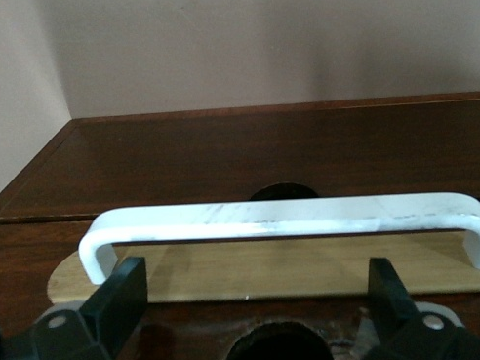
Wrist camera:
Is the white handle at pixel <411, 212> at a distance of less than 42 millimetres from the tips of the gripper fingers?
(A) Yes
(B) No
B
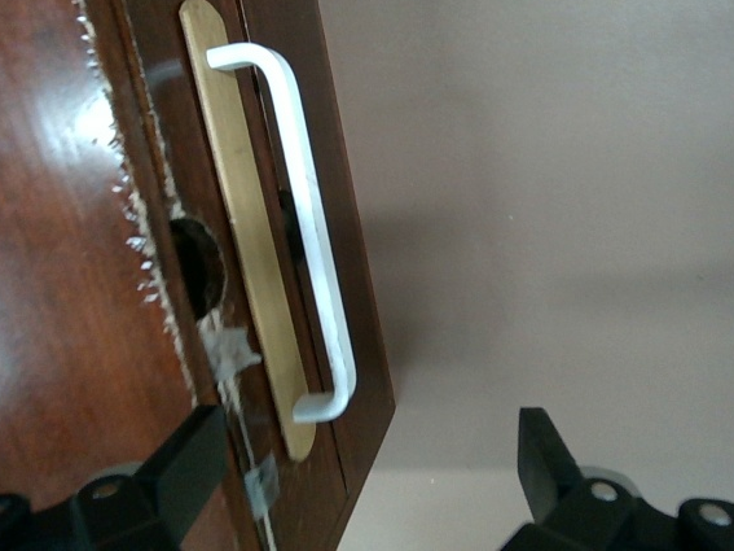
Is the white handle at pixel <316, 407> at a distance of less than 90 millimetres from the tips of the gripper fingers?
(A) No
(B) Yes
B
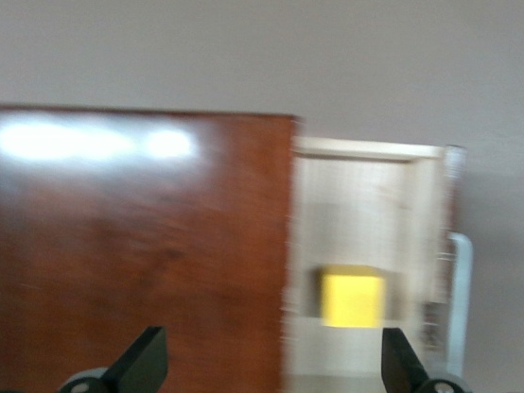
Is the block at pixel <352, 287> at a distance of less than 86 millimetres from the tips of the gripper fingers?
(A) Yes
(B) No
B
